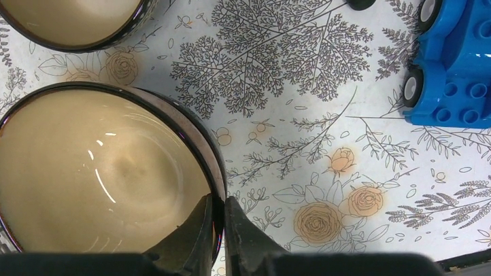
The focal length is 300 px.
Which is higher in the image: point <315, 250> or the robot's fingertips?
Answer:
the robot's fingertips
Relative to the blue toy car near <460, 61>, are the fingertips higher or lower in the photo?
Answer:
lower
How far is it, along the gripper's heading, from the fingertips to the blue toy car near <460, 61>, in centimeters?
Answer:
7.3 centimeters
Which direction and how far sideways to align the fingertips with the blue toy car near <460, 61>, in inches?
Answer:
5.5 inches right
